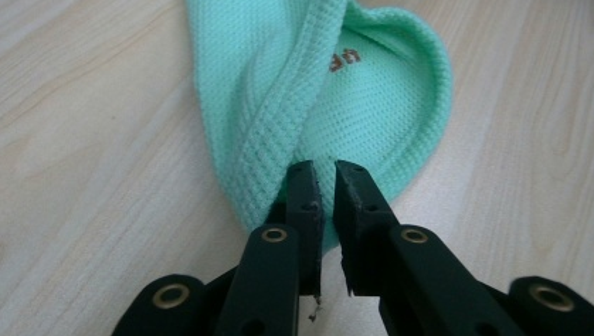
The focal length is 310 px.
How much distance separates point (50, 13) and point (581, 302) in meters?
0.191

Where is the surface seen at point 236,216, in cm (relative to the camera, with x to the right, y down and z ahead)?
(-2.0, 1.6, 10.3)

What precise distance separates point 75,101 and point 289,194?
0.310 feet

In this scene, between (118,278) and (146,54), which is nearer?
(118,278)

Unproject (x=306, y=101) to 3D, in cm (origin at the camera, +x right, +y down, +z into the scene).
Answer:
(0.3, -2.0, 9.4)

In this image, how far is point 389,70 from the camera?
0.408 feet

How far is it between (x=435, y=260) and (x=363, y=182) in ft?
0.099

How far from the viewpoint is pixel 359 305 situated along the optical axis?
0.107 m

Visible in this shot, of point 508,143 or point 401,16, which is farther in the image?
point 508,143

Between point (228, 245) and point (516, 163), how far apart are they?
0.131m

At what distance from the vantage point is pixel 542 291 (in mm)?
56

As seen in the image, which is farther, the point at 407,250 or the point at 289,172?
the point at 289,172

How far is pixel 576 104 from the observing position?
15.7cm

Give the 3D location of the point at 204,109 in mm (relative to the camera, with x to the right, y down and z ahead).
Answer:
(-30, -19, 101)

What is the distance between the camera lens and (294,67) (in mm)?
97

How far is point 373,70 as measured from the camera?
0.400 feet

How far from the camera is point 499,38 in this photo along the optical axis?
0.165 meters

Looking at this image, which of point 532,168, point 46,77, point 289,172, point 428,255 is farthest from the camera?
point 532,168

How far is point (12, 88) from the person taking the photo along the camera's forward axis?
0.114 meters

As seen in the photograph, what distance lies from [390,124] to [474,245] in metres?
0.060

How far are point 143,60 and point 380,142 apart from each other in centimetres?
10.1

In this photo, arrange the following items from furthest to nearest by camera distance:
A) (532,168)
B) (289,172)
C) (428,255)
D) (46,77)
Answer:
(532,168)
(46,77)
(289,172)
(428,255)

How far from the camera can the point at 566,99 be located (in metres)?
0.157
